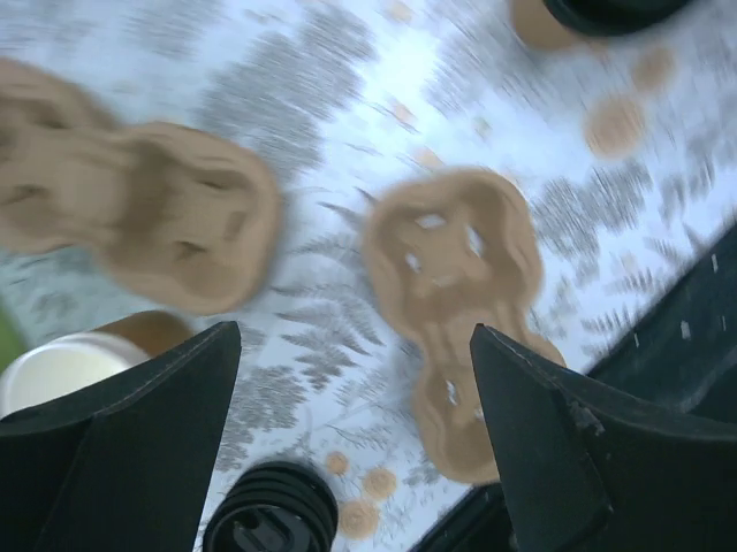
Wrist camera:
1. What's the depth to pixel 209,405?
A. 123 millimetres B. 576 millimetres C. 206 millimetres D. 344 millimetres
A.
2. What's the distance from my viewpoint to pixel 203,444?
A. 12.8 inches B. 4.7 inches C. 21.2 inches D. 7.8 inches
B.
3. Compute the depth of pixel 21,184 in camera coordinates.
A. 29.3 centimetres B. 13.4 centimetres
A.
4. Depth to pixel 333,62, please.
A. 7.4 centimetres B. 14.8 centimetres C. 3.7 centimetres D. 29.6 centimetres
D.
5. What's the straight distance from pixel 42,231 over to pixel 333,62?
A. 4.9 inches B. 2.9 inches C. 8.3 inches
C.
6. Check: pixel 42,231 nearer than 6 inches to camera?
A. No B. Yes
A.
